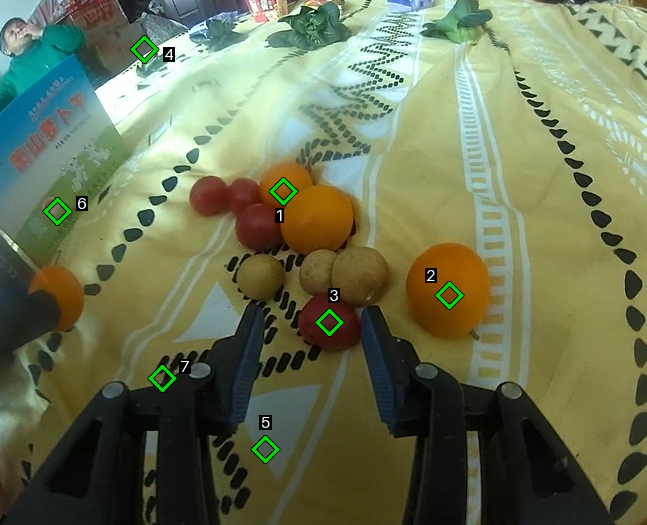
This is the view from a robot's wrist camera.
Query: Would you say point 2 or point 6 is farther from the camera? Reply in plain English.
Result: Point 6 is the more distant one.
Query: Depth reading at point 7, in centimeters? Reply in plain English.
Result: Somewhere near 11.9 cm.
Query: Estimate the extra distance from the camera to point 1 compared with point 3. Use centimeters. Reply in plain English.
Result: Around 4.0 cm deeper.
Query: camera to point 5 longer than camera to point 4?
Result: Nope.
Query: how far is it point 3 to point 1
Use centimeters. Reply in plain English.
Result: They're about 8.0 cm apart.
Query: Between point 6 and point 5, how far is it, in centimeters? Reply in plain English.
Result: I'd say 28.9 cm.
